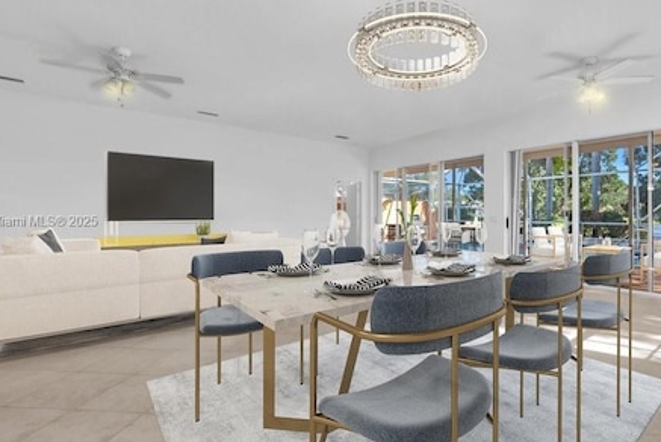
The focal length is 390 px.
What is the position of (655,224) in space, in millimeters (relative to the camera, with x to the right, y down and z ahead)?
(4241, 51, 4539)

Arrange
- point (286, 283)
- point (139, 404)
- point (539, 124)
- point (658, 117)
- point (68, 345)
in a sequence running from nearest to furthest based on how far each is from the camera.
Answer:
point (286, 283) < point (139, 404) < point (68, 345) < point (658, 117) < point (539, 124)

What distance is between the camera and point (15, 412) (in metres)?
2.29

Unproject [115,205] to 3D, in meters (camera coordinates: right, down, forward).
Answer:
(-3.25, -0.24, 6.74)

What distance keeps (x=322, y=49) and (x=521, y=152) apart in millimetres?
3833

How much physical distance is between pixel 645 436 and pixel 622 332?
175 centimetres

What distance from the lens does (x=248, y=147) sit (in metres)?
7.90

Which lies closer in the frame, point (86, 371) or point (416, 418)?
point (416, 418)

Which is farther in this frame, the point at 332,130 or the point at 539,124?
the point at 332,130

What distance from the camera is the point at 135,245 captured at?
6233 mm

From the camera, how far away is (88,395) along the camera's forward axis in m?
2.44

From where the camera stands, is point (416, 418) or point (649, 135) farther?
point (649, 135)

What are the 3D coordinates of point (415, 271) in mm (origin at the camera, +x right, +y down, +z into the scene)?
(441, 256, 1942)

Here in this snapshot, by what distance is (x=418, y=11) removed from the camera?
2108 millimetres

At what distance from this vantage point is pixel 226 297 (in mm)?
1516

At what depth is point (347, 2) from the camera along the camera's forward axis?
10.1ft

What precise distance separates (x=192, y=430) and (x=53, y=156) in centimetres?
583

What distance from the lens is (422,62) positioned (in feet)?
8.51

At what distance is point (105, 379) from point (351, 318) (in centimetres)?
160

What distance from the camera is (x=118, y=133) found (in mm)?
6801

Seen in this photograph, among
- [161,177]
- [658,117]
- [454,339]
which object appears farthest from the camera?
[161,177]

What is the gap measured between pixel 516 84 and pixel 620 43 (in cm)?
137

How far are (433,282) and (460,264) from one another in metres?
0.40
